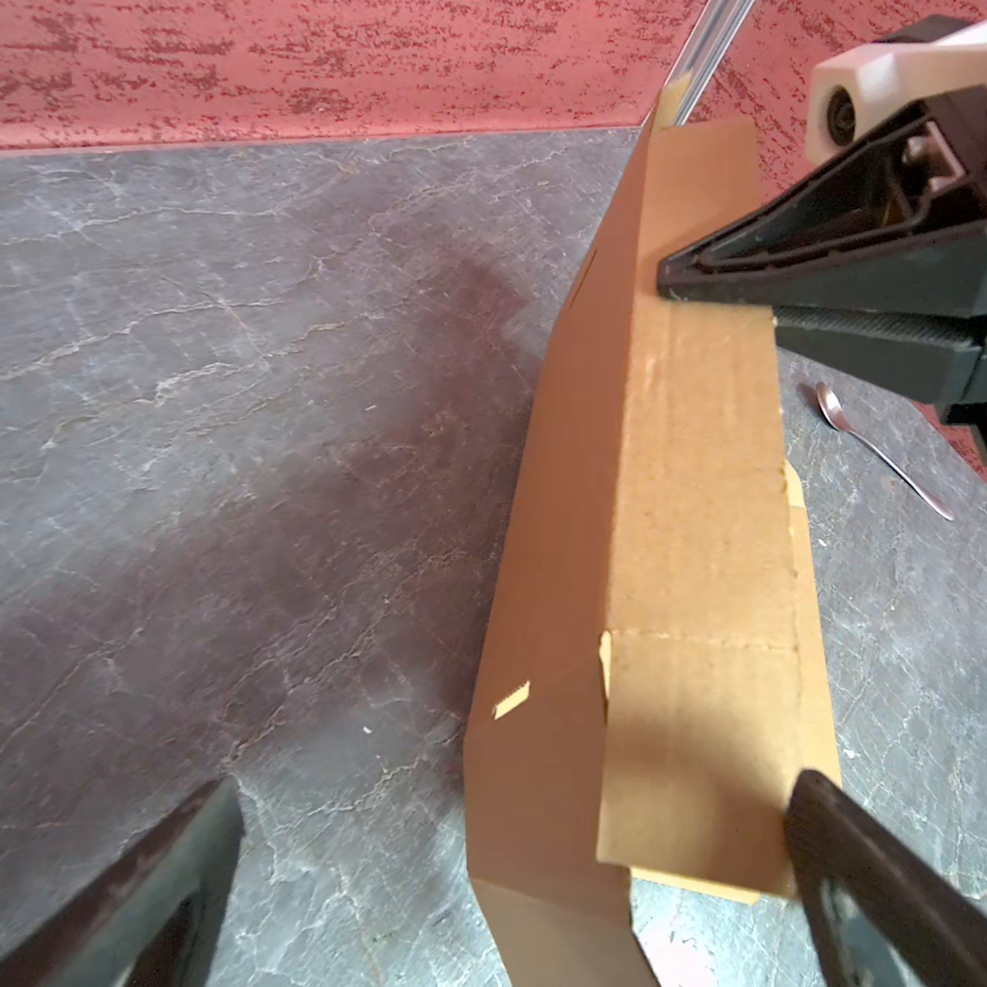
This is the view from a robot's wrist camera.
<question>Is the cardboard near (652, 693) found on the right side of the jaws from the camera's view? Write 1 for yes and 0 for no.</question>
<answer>1</answer>
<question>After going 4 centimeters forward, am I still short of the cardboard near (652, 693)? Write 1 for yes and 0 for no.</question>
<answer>0</answer>
